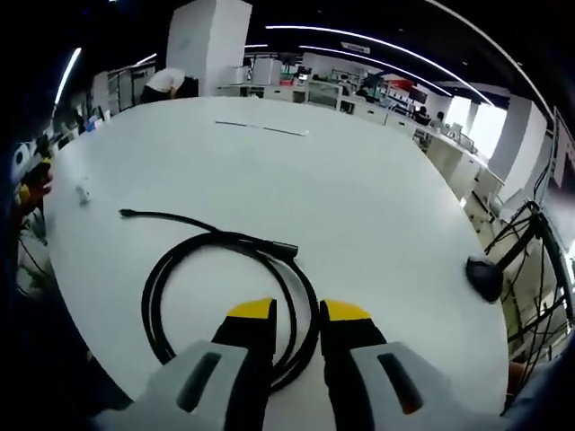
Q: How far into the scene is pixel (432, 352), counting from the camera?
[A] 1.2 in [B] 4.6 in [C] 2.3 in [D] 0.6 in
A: [B] 4.6 in
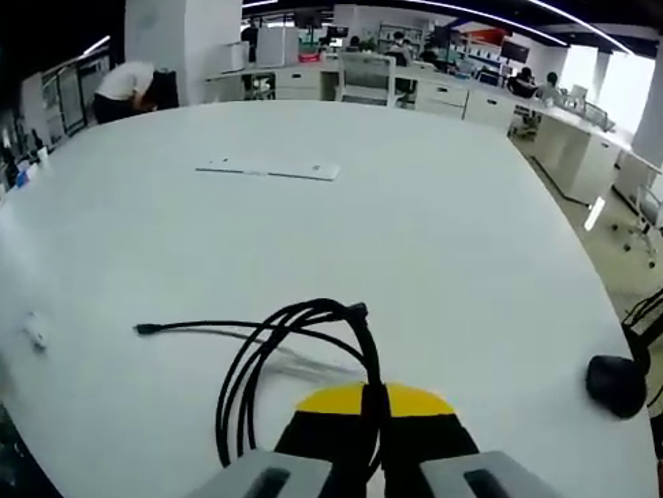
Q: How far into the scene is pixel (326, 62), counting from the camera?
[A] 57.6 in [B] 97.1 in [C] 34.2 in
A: [B] 97.1 in
